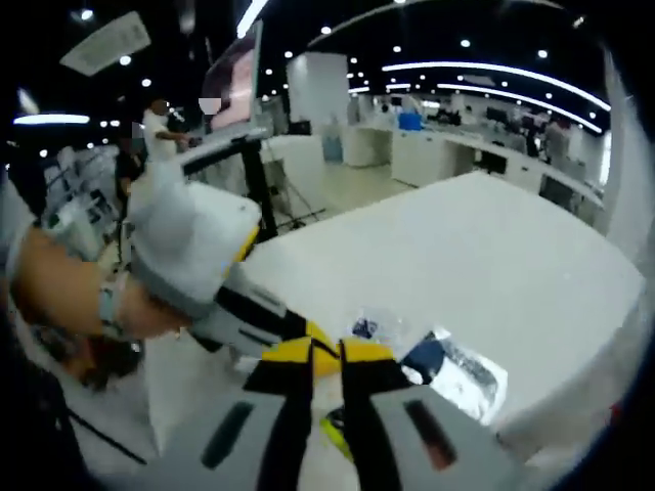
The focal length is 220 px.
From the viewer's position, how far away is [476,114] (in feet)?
10.536

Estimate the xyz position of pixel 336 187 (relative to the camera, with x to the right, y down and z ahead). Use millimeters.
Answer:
(106, -718, 2647)

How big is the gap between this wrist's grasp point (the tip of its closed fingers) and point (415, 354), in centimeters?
10.1

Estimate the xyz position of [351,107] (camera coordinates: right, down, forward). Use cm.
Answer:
(41.5, -239.4, 319.7)

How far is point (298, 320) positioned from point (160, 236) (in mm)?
131

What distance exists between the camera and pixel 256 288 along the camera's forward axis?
17.0cm

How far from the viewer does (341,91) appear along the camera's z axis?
10.850 feet

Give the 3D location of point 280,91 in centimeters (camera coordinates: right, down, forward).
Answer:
(-97.3, -317.6, 355.0)

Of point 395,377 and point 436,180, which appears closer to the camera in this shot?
point 395,377

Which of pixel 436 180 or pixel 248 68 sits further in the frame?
pixel 436 180

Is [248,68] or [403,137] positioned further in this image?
[403,137]

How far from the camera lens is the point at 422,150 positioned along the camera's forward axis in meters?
2.162

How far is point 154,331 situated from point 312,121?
4.123 meters

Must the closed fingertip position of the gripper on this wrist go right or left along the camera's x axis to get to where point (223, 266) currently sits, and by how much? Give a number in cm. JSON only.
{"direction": "left", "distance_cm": 6.3}

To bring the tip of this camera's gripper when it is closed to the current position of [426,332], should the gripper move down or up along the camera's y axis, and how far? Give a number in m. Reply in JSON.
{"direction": "down", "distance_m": 0.039}

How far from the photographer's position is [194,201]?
0.087 meters

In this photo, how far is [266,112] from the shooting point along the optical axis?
140.00 inches

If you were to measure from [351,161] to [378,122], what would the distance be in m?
0.775

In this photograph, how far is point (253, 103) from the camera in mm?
307

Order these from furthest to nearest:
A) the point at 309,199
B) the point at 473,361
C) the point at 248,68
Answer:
the point at 309,199
the point at 248,68
the point at 473,361

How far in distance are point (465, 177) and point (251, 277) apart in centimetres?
75.8

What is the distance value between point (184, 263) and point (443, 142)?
8.176 ft

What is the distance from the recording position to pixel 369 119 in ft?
8.996

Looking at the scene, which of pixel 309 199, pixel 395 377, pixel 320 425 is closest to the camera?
pixel 395 377

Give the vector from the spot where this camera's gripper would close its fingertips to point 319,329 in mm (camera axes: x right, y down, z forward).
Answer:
(-19, 22, 56)

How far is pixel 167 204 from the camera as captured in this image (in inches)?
2.89

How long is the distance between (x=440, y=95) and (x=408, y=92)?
81.5cm
